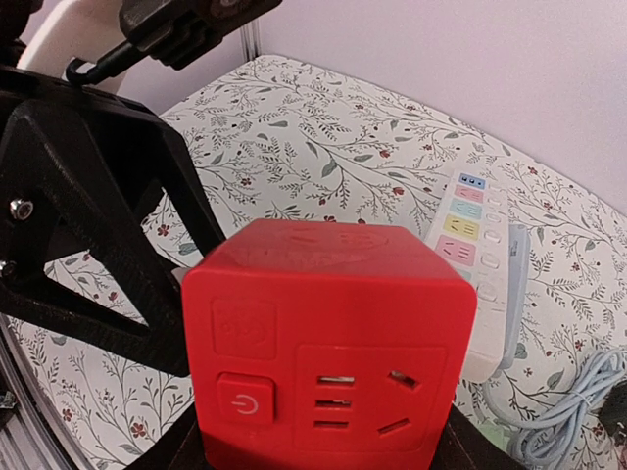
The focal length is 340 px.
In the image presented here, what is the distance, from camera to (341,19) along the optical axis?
21.06 inches

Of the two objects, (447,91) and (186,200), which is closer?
(186,200)

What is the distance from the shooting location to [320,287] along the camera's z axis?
0.193 feet

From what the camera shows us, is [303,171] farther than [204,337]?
Yes

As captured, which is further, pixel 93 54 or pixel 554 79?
pixel 554 79

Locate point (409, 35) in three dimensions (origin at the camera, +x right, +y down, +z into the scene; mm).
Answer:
(161, -337, 486)

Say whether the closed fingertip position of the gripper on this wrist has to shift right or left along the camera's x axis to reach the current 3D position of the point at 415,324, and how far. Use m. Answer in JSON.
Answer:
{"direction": "right", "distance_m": 0.018}

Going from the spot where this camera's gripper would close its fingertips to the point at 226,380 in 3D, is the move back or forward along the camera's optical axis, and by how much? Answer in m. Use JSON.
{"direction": "back", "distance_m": 0.032}

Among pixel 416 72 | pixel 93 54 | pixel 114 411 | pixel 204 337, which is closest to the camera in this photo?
pixel 204 337

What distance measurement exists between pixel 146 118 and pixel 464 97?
54.0cm

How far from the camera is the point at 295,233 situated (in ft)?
0.289

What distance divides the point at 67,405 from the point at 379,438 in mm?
367

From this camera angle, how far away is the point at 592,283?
34.0cm

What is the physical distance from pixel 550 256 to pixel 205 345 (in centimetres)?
45.1

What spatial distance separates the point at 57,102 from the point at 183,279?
0.217 feet

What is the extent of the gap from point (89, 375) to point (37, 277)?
0.289 meters

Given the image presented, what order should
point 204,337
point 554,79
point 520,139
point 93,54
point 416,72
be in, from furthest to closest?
point 416,72
point 520,139
point 554,79
point 93,54
point 204,337

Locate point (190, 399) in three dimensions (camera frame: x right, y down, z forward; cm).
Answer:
(-11.8, 15.7, 27.6)

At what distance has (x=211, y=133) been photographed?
504mm

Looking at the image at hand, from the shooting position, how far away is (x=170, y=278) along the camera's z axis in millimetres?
82

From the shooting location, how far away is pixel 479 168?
459mm

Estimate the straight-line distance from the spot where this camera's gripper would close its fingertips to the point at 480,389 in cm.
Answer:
26.6

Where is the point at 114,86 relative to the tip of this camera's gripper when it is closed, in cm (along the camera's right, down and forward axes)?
(-8.6, -11.5, 2.1)

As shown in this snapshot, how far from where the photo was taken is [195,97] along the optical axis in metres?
0.576

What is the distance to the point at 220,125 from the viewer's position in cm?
51.6

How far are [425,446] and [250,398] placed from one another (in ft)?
0.144

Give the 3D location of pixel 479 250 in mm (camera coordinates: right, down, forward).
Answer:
(137, 14, 255)
